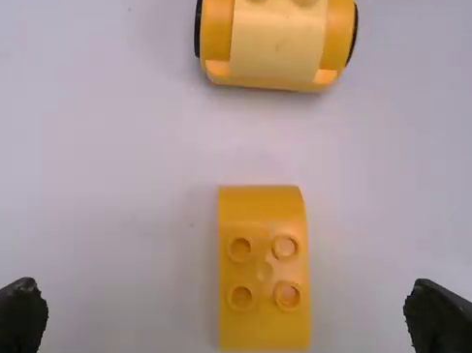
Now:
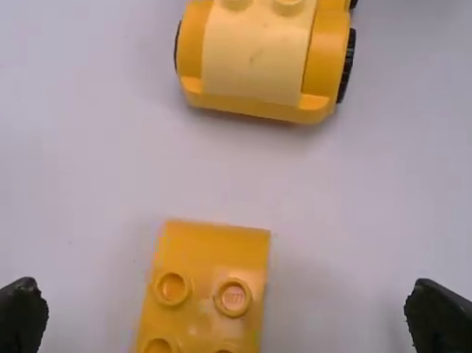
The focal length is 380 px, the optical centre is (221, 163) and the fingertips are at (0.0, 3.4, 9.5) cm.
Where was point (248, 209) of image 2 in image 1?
[275, 168]
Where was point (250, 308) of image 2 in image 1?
[299, 251]
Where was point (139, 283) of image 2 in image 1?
[197, 241]
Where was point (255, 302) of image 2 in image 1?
[302, 245]
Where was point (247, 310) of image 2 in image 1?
[297, 253]
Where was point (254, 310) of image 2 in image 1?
[302, 252]
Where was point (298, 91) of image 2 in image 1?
[316, 69]
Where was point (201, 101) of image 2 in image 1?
[224, 80]
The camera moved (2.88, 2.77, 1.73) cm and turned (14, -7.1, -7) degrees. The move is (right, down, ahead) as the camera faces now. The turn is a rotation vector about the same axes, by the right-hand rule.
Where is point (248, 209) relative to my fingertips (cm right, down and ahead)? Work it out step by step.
In image 1: (275, 168)
Lens distortion: small
Corrected for the turn = (275, 168) rotated by (-14, 7.1, 7) degrees = (320, 274)
Shift in x = 320 - 248 = 72 px
Pixels from centre = 320 - 221 = 99 px
Depth = (focal length · move right - pixels from centre · move ahead) / shift = (380 · 2.88 - 99 · 1.73) / 72 = (1094.4 - 171.27) / 72 = 923.13 / 72 = 12.8 cm
Right of the camera = (x - centre x) · depth / focal length = (248 - 221) · 12.8 / 380 = 0.9 cm
Down from the camera = (y - centre y) · depth / focal length = (209 - 163) · 12.8 / 380 = 1.5 cm
Offset = (right, down, depth) - fingertips = (0.9, 1.5, 12.8) - (0.0, 3.4, 9.5) = (0.9, -1.9, 3.3) cm
If I closed now, would that point be between the fingertips? no
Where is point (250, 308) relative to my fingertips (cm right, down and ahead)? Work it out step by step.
In image 1: (299, 251)
Lens distortion: small
Corrected for the turn = (299, 251) rotated by (-14, 7.1, 7) degrees = (341, 376)
Shift in x = 341 - 250 = 91 px
Pixels from centre = 341 - 221 = 120 px
Depth = (focal length · move right - pixels from centre · move ahead) / shift = (380 · 2.88 - 120 · 1.73) / 91 = (1094.4 - 207.6) / 91 = 886.8 / 91 = 9.7 cm
Right of the camera = (x - centre x) · depth / focal length = (250 - 221) · 9.7 / 380 = 0.7 cm
Down from the camera = (y - centre y) · depth / focal length = (308 - 163) · 9.7 / 380 = 3.7 cm
Offset = (right, down, depth) - fingertips = (0.7, 3.7, 9.7) - (0.0, 3.4, 9.5) = (0.7, 0.3, 0.2) cm
If I closed now, would that point be between the fingertips? yes
